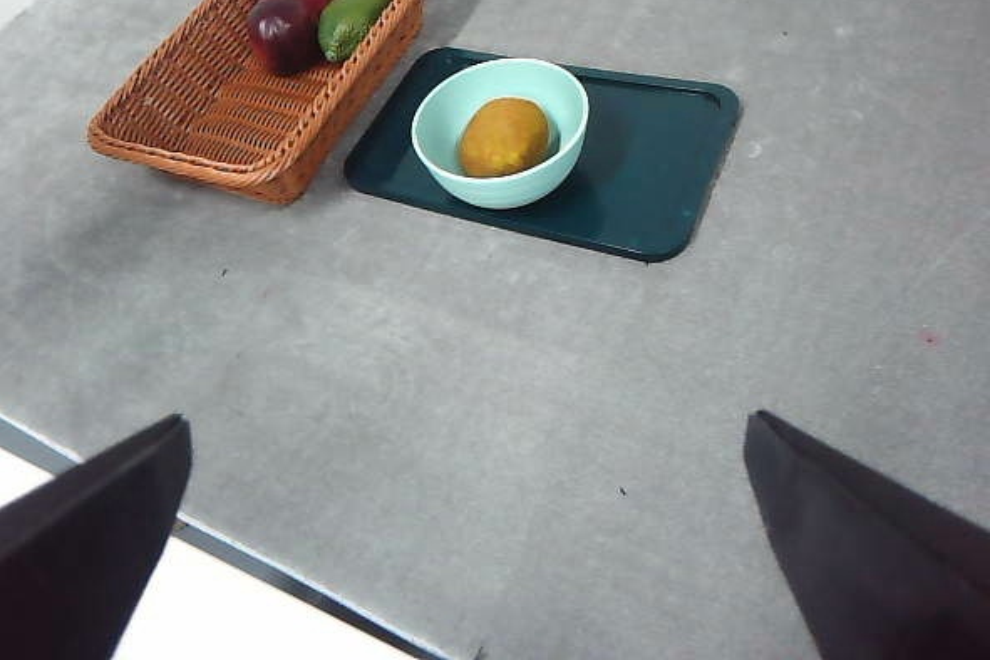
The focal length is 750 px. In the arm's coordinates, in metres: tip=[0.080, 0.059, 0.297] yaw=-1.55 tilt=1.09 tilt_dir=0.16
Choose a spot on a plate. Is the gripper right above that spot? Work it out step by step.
Plate: at (655, 176)
Where the gripper would land: below the image
Error right in the image ≈ 0.062 m
Error up in the image ≈ 0.322 m
Image right, in the arm's axes = (cos(yaw), sin(yaw)) = (cos(-1.55), sin(-1.55)) = (0.021, -1.000)
Image up, in the arm's axes = (-sin(yaw), cos(yaw)) = (1.000, 0.021)
Move = error right × image right + error up × image up = 0.062 × (0.021, -1.000) + 0.322 × (1.000, 0.021) = (0.323, -0.055) m
New position = tip + move = (0.080, 0.059) + (0.323, -0.055) = (0.403, 0.004) m
Length of the move = √(0.323² + (-0.055)²) = 0.328 m
Lined up (within 0.02 m)? 0.328 ≥ 0.02, so no
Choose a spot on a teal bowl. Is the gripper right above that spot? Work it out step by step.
Teal bowl: at (553, 168)
Where the gripper would land: below the image
Error right in the image ≈ -0.003 m
Error up in the image ≈ 0.296 m
Image right, in the arm's axes = (cos(yaw), sin(yaw)) = (cos(-1.55), sin(-1.55)) = (0.021, -1.000)
Image up, in the arm's axes = (-sin(yaw), cos(yaw)) = (1.000, 0.021)
Move = error right × image right + error up × image up = -0.003 × (0.021, -1.000) + 0.296 × (1.000, 0.021) = (0.296, 0.009) m
New position = tip + move = (0.080, 0.059) + (0.296, 0.009) = (0.376, 0.068) m
Length of the move = √(0.296² + 0.009²) = 0.296 m
Lined up (within 0.02 m)? 0.296 ≥ 0.02, so no
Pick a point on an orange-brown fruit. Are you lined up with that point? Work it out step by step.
Orange-brown fruit: at (505, 134)
Where the gripper would land: below the image
Error right in the image ≈ -0.033 m
Error up in the image ≈ 0.336 m
Image right, in the arm's axes = (cos(yaw), sin(yaw)) = (cos(-1.55), sin(-1.55)) = (0.021, -1.000)
Image up, in the arm's axes = (-sin(yaw), cos(yaw)) = (1.000, 0.021)
Move = error right × image right + error up × image up = -0.033 × (0.021, -1.000) + 0.336 × (1.000, 0.021) = (0.335, 0.040) m
New position = tip + move = (0.080, 0.059) + (0.335, 0.040) = (0.415, 0.099) m
Length of the move = √(0.335² + 0.040²) = 0.337 m
Lined up (within 0.02 m)? 0.337 ≥ 0.02, so no
